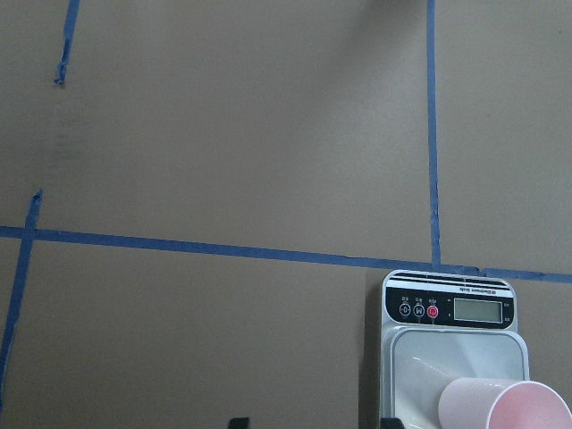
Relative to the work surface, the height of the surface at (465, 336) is 3 centimetres.
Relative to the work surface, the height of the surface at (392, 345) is 3 centimetres.
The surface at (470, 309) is 2 centimetres above the work surface.
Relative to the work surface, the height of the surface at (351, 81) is 0 centimetres.
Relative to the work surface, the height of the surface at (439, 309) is 2 centimetres.
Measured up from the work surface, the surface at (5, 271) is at 0 centimetres.
